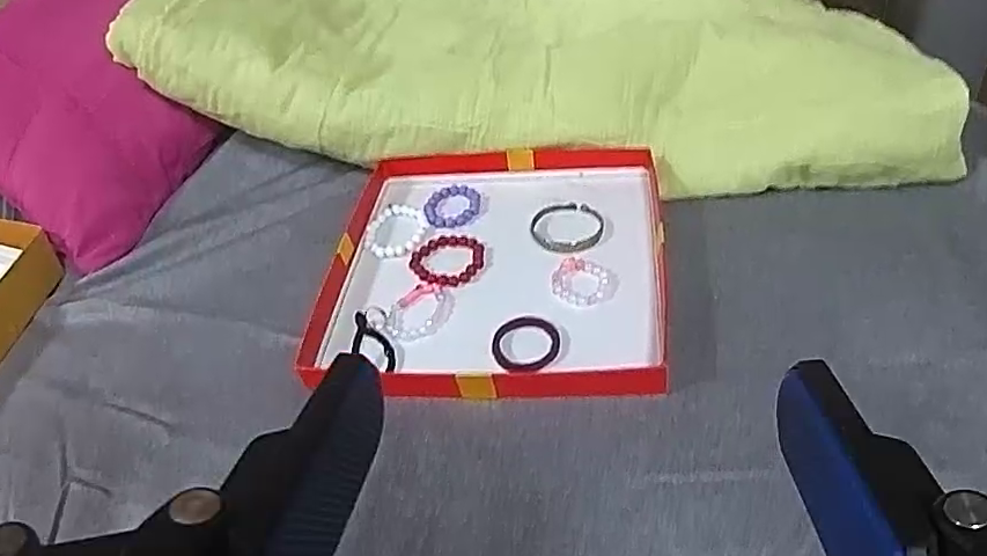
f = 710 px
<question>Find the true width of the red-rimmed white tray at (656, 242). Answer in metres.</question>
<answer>0.278m</answer>
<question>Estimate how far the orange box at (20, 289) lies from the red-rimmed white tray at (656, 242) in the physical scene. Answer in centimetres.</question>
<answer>61.0cm</answer>
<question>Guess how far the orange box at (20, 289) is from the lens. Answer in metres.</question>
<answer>0.532m</answer>
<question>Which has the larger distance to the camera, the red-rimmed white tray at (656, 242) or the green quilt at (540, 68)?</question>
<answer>The green quilt</answer>
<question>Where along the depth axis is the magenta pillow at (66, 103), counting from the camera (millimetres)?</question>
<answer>628mm</answer>
